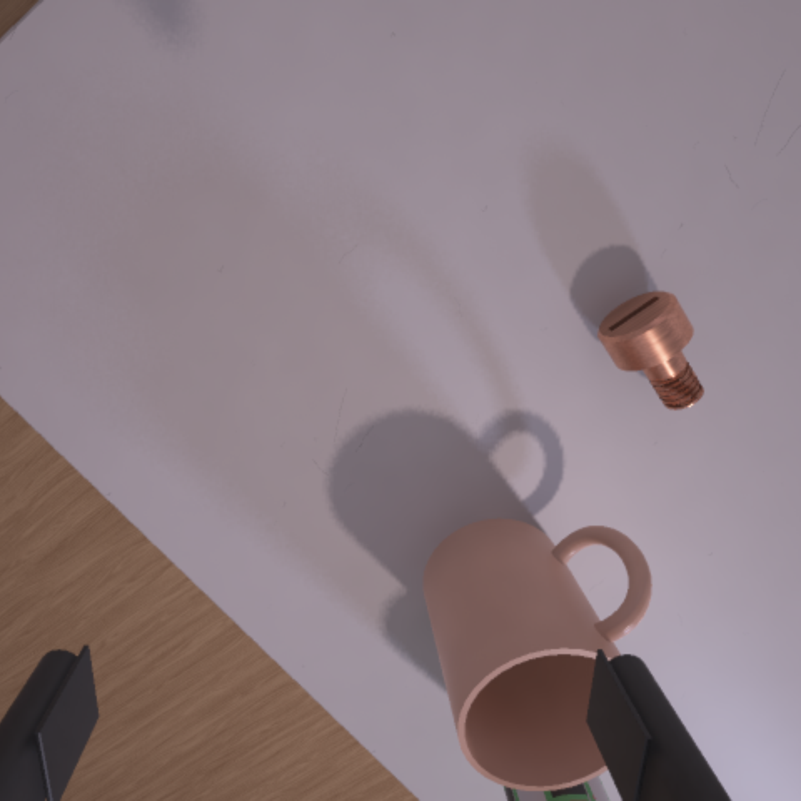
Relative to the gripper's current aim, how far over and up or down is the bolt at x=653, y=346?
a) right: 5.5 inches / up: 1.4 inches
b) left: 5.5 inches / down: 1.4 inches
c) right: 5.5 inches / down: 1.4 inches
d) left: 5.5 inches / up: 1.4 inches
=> a
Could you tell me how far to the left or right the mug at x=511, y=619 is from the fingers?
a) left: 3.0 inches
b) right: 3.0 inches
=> b
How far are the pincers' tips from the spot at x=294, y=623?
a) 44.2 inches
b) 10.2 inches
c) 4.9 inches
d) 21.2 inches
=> b
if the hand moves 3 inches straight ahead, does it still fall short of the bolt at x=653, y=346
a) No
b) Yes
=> b
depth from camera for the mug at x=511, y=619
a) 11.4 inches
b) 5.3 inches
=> a
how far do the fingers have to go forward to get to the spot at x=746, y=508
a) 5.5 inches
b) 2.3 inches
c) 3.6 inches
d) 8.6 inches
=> d
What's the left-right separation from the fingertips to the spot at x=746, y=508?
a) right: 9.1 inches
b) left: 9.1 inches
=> a
